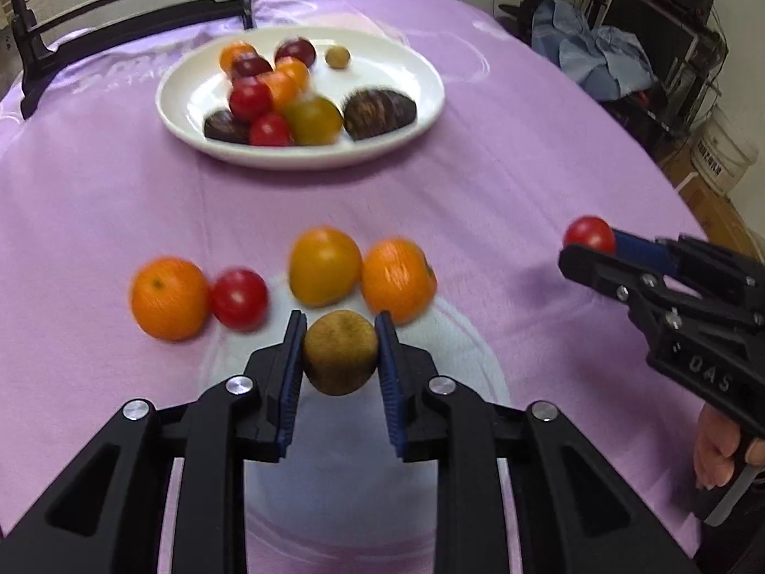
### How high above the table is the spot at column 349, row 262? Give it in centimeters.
2.8 cm

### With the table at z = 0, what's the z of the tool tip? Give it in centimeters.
4.1 cm

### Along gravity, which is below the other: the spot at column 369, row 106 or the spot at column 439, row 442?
the spot at column 369, row 106

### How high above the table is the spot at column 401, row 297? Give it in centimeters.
2.8 cm

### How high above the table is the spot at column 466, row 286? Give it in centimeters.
0.0 cm

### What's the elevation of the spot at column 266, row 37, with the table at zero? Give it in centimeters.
2.0 cm

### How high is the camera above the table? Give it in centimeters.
16.8 cm

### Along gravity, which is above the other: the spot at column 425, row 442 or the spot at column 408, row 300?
the spot at column 425, row 442

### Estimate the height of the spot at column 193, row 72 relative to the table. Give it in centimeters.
1.9 cm

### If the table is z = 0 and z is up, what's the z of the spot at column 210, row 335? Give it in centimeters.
0.0 cm

